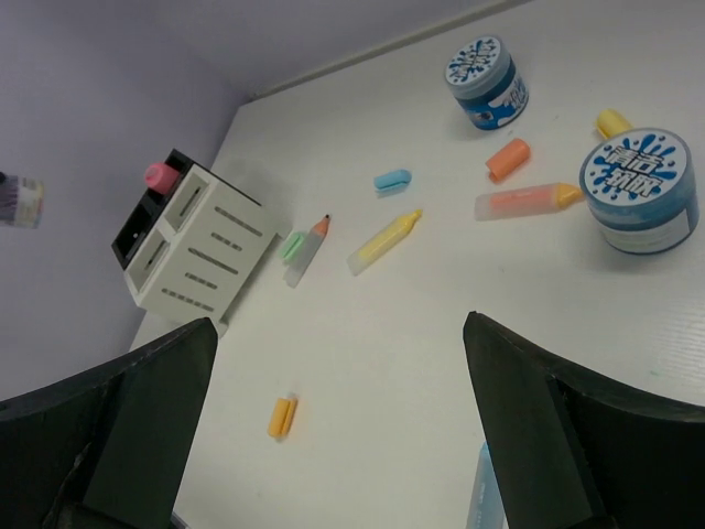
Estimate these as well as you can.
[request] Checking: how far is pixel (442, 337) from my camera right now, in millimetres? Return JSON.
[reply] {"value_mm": 397}
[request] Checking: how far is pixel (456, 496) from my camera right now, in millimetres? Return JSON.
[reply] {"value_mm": 331}
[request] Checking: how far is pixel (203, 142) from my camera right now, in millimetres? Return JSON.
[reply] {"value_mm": 906}
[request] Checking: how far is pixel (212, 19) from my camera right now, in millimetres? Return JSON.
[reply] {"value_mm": 783}
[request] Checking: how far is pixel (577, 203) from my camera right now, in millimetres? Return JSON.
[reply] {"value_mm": 368}
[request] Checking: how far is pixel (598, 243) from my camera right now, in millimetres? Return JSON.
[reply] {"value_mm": 343}
